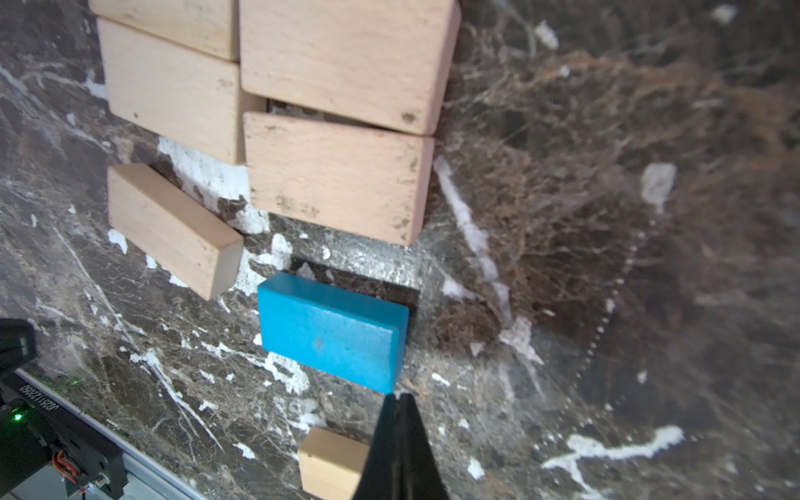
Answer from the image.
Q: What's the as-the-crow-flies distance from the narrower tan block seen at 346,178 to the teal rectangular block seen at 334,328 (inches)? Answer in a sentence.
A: The distance from the narrower tan block seen at 346,178 to the teal rectangular block seen at 334,328 is 2.1in.
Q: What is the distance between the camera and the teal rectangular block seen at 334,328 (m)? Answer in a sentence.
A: Seen from the camera, the teal rectangular block seen at 334,328 lies at a depth of 0.106m.
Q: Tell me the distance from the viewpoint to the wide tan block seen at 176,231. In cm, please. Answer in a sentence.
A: The wide tan block seen at 176,231 appears at a camera distance of 11.8cm.
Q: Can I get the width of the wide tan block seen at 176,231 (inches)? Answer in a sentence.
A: A gripper closing on the wide tan block seen at 176,231 needs an opening of about 1.3in.
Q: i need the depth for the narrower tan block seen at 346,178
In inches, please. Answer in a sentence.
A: The distance between the lens and the narrower tan block seen at 346,178 is 3.3in.
